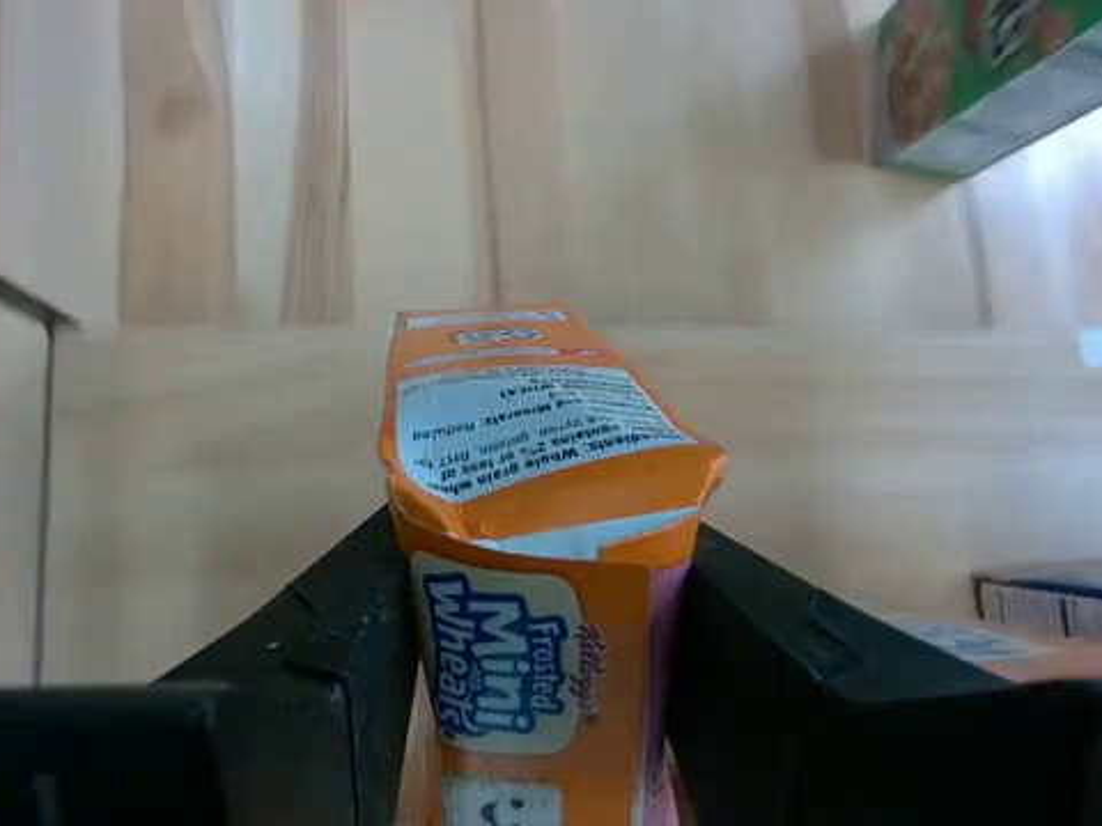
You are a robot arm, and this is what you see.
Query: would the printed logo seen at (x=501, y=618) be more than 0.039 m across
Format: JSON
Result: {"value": false}
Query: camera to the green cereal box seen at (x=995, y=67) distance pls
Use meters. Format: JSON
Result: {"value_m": 0.259}
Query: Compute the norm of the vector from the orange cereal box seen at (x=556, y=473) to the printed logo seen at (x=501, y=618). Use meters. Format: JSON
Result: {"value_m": 0.017}
